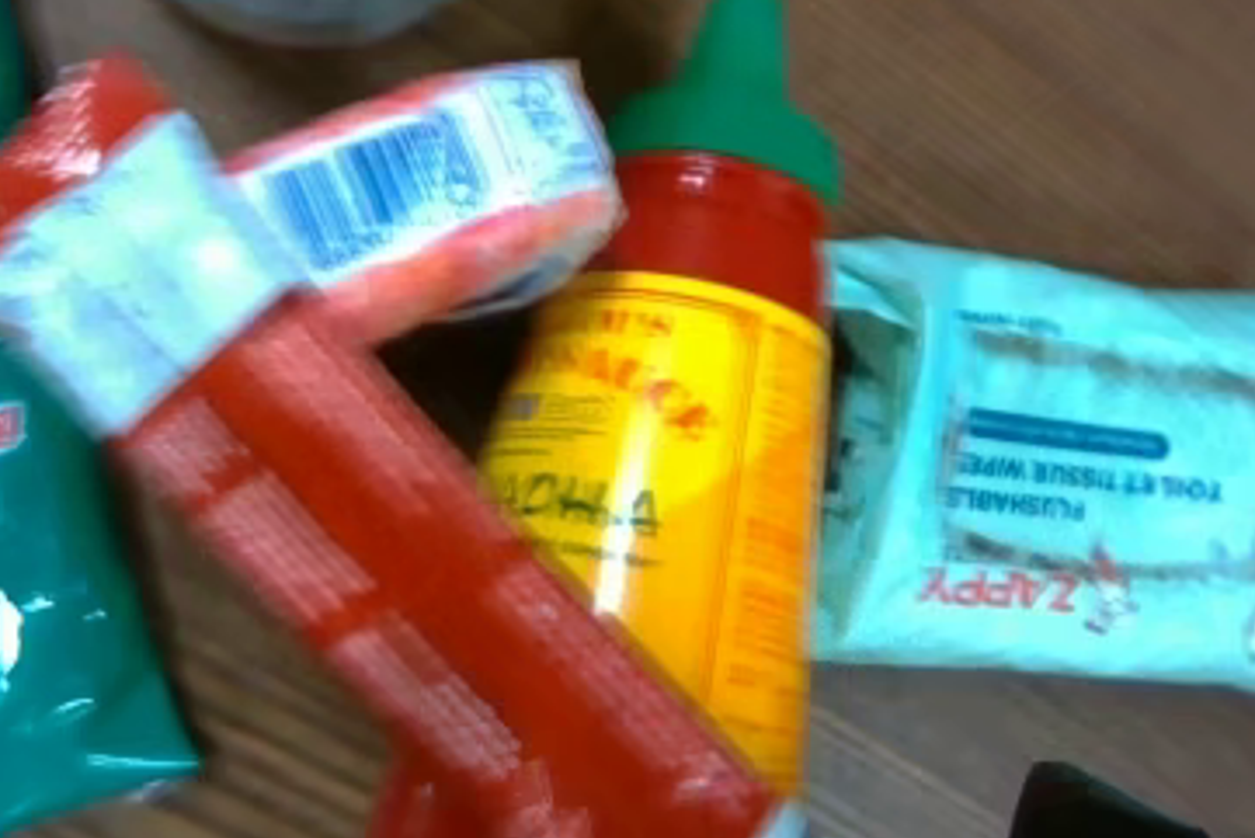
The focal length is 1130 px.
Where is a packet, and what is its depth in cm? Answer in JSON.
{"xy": [1089, 495], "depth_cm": 20.0}
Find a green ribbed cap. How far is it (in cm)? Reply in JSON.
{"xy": [721, 113], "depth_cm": 17.1}
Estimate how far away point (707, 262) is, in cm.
16.1
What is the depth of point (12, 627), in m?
0.160
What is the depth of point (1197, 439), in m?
0.204
